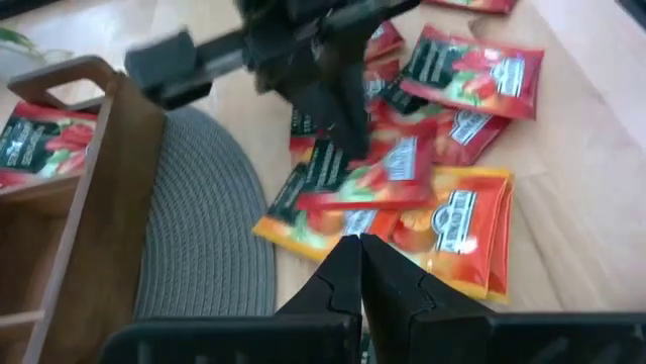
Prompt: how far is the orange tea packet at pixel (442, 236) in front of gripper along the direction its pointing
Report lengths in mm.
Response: 40

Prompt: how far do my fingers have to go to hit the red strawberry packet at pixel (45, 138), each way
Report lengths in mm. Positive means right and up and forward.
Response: [-198, 11, 117]

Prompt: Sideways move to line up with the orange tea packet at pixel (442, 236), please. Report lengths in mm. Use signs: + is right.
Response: 44

